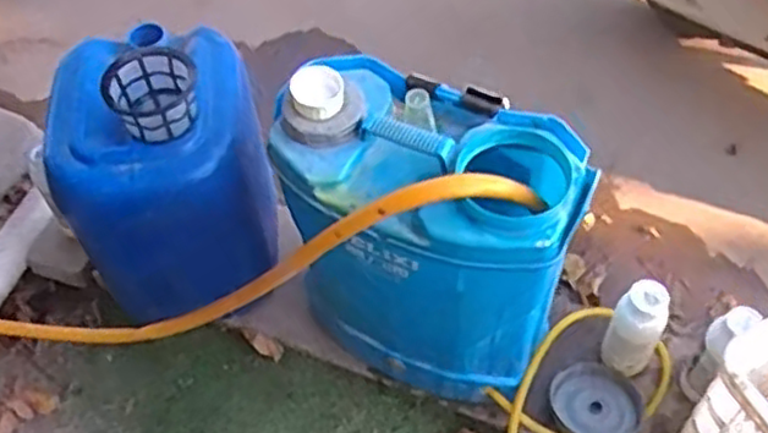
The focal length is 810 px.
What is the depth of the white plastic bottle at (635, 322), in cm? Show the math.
Opposite edges: (654, 280), (617, 370)
Actual size ~ 14.3 cm
Apparent size = sqrt((654 - 617)**2 + (370 - 280)**2) = 97 px
Depth = focal length * actual size / apparent size = 810 * 14.3 / 97 = 119.4 cm
